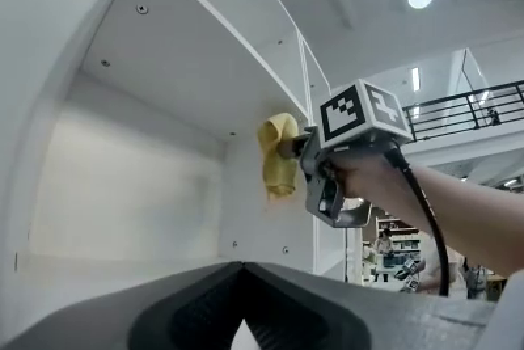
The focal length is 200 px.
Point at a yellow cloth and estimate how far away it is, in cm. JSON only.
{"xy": [279, 171], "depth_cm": 34.0}
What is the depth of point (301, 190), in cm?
37.6
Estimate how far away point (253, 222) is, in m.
0.427
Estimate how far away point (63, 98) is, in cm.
22.9
